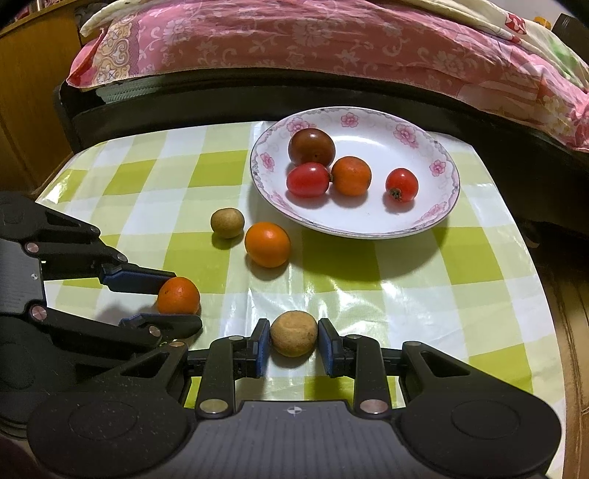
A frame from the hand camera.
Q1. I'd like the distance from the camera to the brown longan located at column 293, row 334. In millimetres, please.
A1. 137 mm

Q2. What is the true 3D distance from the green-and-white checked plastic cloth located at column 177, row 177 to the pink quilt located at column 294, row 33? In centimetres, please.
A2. 20.6 cm

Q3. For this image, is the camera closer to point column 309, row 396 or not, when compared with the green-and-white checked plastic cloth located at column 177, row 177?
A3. yes

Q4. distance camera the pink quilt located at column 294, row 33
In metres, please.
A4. 0.224 m

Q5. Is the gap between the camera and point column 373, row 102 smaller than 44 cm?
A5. yes

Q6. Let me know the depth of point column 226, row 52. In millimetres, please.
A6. 242 mm

